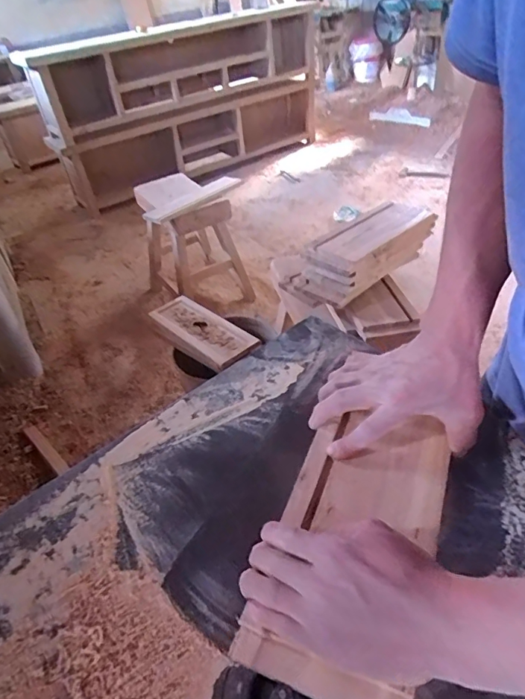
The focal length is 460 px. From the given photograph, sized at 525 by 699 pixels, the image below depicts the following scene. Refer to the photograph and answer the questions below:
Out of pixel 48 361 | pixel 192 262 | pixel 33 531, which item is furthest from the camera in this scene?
pixel 192 262

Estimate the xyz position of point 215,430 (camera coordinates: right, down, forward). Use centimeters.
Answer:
(-5.5, 9.4, 52.8)

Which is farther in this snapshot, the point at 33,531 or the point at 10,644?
the point at 33,531

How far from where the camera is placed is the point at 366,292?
3.477ft

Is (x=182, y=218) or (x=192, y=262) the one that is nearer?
(x=182, y=218)

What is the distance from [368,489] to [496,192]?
290 mm

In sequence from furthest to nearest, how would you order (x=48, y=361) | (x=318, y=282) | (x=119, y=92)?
(x=119, y=92)
(x=48, y=361)
(x=318, y=282)

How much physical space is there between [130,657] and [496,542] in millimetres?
318

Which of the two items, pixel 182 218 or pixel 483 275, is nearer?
pixel 483 275

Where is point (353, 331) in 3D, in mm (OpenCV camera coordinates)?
(207, -42, 1043)

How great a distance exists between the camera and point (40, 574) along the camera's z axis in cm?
42.2

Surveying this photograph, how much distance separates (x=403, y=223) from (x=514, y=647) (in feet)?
3.085

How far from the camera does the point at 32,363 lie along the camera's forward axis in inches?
69.64

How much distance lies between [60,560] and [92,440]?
1.181m

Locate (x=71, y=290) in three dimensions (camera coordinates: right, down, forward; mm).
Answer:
(-937, -292, 2242)

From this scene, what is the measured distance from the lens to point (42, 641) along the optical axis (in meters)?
0.378

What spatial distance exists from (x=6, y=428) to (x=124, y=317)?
65.1 cm

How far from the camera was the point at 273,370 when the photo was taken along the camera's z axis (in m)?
0.593

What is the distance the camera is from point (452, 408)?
414 mm

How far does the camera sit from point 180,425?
540mm

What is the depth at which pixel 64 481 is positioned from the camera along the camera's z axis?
19.63 inches

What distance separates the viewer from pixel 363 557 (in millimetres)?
317
